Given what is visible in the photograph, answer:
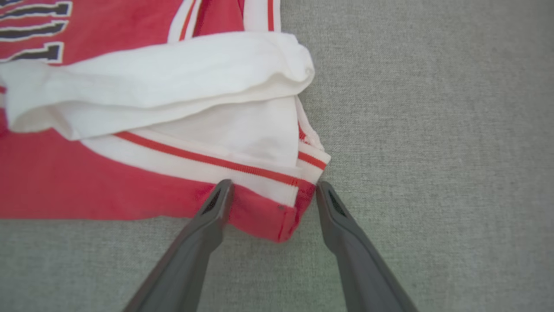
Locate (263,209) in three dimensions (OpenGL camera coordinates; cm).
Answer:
(-0.5, -2.3, -9.2)

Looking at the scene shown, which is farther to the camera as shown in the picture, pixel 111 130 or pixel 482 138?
pixel 482 138

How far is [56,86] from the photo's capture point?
0.085 meters

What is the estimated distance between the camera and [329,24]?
13.1cm

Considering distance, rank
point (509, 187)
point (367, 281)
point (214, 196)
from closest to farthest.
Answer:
point (367, 281) → point (214, 196) → point (509, 187)

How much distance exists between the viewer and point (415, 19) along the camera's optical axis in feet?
0.447

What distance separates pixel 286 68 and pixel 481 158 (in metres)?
0.121

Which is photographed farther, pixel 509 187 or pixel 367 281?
pixel 509 187

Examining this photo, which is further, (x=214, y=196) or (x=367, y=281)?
(x=214, y=196)

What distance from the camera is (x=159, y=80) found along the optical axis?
93mm

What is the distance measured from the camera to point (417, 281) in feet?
0.336

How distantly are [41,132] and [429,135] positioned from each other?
202 millimetres

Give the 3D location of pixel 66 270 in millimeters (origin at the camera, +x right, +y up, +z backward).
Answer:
(-104, -57, -100)

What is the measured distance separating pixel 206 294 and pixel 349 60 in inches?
5.76

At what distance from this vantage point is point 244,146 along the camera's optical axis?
0.100 meters

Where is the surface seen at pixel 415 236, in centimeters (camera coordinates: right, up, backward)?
(7.1, -4.1, -10.6)

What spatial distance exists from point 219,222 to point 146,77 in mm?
71

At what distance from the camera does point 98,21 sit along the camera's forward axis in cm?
11.5

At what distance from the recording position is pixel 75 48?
11.1 centimetres

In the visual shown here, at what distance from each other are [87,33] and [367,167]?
0.171 meters

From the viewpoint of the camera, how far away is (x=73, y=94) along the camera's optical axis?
0.285 ft

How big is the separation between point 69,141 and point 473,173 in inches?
8.30

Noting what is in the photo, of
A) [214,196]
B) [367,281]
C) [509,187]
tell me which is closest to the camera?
[367,281]
